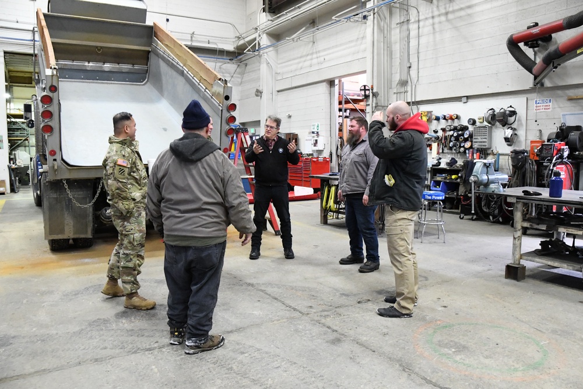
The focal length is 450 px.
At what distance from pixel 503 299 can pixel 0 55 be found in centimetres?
1346

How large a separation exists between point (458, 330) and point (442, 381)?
0.77 m

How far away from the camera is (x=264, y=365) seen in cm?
261

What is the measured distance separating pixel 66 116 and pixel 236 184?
3.68 meters

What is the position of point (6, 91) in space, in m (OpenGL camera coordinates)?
(-11.40, 4.10, -18.05)

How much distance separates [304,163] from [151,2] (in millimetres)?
7200

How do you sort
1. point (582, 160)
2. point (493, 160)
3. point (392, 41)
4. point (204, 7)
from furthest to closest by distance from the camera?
point (204, 7) → point (392, 41) → point (493, 160) → point (582, 160)

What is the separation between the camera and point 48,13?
5.79 meters

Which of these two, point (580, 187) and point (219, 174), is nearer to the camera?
point (219, 174)

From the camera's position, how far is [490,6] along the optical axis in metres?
8.35

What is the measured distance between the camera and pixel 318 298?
3785 millimetres

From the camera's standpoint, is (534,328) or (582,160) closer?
(534,328)

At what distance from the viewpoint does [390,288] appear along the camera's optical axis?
13.4 feet

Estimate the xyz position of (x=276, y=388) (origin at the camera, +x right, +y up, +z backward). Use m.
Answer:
(-0.08, -1.01, -2.36)

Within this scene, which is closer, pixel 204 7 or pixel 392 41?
pixel 392 41

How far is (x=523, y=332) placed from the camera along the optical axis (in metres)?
3.09

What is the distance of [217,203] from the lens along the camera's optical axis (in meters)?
2.70

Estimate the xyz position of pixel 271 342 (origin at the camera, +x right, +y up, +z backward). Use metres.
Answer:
(-0.13, -0.95, -2.91)

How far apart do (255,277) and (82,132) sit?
2.72 meters

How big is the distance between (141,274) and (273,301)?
60.8 inches

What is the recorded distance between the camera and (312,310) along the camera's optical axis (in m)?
3.50

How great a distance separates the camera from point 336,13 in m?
12.3

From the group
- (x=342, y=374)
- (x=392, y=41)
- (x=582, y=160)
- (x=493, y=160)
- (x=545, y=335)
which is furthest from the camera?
(x=392, y=41)
